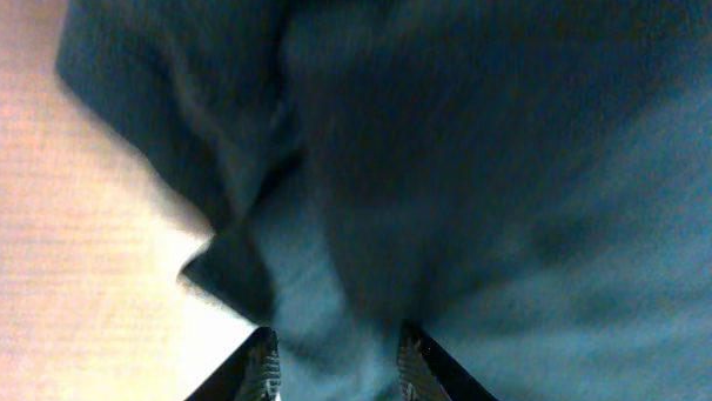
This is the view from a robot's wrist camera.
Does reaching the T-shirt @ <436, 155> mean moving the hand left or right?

right

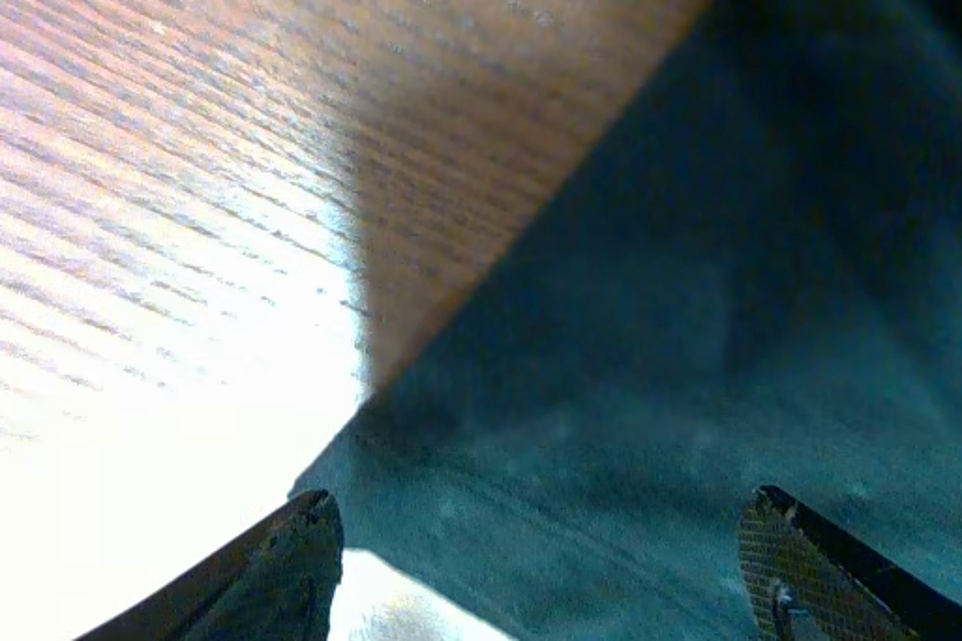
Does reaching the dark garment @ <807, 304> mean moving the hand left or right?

right

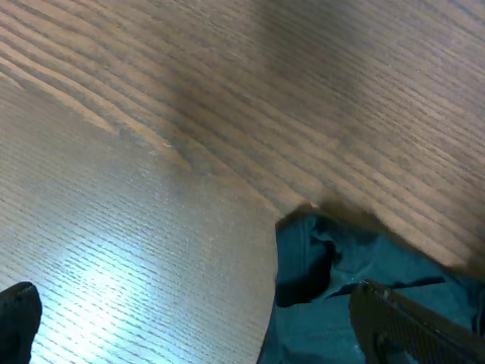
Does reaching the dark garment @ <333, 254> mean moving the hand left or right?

right

